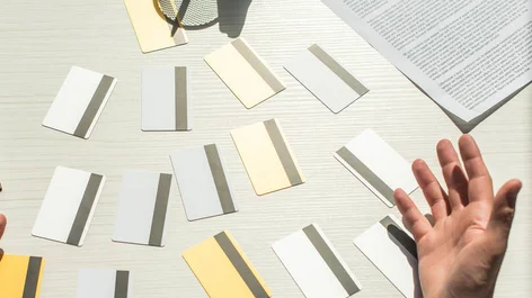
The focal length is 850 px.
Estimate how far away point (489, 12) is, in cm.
103.5
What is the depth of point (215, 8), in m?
1.05
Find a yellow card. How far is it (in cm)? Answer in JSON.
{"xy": [227, 274], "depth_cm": 87.9}
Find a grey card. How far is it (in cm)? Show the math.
Position in the image: (142, 208)
Opposite edges: (136, 243), (149, 172)
Span in pixels = √((149 − 136)² + (243 − 172)²) = 72 px
Physical span ≈ 7.7 cm
Distance from the camera = focal length × physical span ÷ span in pixels = 850 × 7.7 ÷ 72 = 90.9 cm
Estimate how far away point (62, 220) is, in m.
0.91
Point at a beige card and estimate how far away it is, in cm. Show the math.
Position in the image: (245, 73)
Opposite edges: (218, 50), (271, 96)
Span in pixels = √((271 − 218)² + (96 − 50)²) = 70 px
Physical span ≈ 8.2 cm
Distance from the camera = focal length × physical span ÷ span in pixels = 850 × 8.2 ÷ 70 = 99.6 cm
